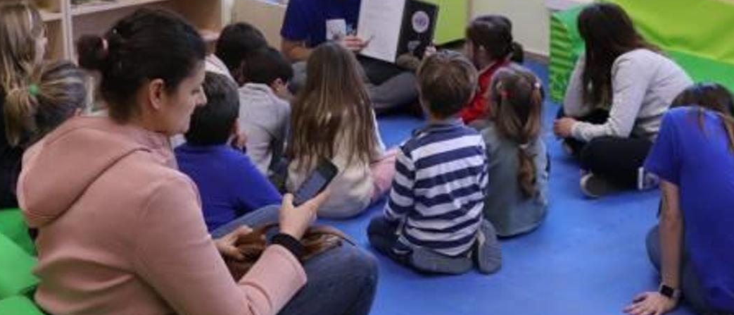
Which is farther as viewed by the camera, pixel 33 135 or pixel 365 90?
pixel 365 90

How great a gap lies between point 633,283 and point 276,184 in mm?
1322

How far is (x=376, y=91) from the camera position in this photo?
485 cm

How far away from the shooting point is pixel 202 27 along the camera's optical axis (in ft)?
18.4

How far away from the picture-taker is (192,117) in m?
2.91

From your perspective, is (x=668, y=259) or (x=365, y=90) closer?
(x=668, y=259)

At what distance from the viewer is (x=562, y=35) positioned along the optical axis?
199 inches

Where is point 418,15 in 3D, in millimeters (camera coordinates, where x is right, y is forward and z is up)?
(227, 4793, 626)

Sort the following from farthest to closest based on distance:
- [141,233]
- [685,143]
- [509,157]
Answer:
1. [509,157]
2. [685,143]
3. [141,233]

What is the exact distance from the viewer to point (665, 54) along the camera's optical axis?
462cm

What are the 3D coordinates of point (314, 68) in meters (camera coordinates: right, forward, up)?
(-0.18, 3.76, 0.31)

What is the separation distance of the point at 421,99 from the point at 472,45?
40.3 inches

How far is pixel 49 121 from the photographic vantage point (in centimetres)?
320

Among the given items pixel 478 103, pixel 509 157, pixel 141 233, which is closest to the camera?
pixel 141 233

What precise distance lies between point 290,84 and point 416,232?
1.44 m

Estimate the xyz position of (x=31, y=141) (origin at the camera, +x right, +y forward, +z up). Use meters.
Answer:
(-0.98, 3.18, 0.05)

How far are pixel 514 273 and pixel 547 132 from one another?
1371 mm

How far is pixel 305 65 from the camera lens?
4.32 meters

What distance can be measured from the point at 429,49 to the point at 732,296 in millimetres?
2160

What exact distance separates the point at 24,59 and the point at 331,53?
1018mm

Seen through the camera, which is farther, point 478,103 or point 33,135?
point 478,103

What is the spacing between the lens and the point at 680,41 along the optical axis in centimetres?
496

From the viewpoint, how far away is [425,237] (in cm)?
338
